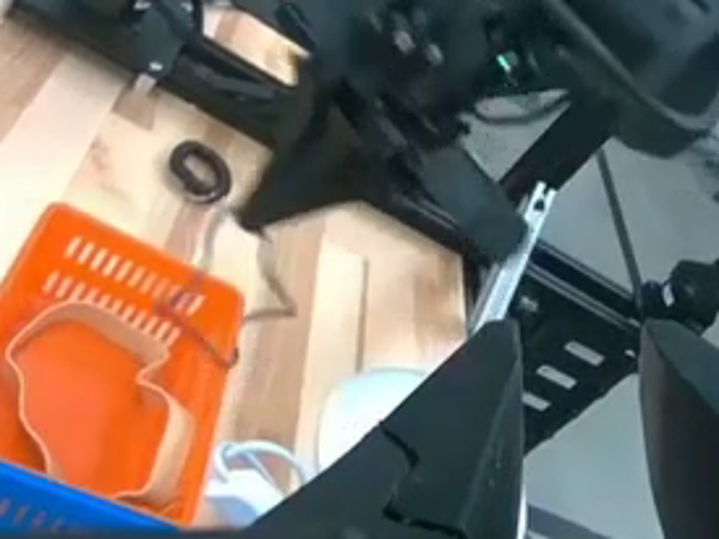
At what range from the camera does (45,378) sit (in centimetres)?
46.8

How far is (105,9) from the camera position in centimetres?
65.6

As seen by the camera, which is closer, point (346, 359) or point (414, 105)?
point (414, 105)

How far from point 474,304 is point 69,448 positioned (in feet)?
1.240

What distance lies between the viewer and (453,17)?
1.121 ft

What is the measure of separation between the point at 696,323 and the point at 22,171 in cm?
60.9

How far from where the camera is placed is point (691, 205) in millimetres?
3921

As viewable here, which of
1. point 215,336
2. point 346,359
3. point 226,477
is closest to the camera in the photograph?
point 226,477

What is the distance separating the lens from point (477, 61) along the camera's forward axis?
0.351 meters

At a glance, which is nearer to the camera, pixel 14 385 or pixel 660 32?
pixel 660 32

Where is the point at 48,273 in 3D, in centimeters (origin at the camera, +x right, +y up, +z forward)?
(-16.2, -0.1, 48.9)

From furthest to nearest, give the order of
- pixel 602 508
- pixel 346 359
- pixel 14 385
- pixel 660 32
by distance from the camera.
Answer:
pixel 602 508 > pixel 346 359 > pixel 14 385 > pixel 660 32

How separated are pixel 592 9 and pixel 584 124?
14.67 inches

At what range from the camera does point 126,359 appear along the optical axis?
502 mm

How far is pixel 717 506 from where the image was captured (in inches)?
2.92

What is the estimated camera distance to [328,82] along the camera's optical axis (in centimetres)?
37.4

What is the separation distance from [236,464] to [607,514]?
1899 millimetres

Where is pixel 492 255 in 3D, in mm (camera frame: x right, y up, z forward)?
(56, 6, 347)

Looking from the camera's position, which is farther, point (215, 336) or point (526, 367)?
point (526, 367)

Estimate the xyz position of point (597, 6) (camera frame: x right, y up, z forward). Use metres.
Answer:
(0.094, 0.104, 0.321)

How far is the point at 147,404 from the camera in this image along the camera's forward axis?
489 mm

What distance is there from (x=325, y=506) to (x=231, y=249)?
1.824 feet
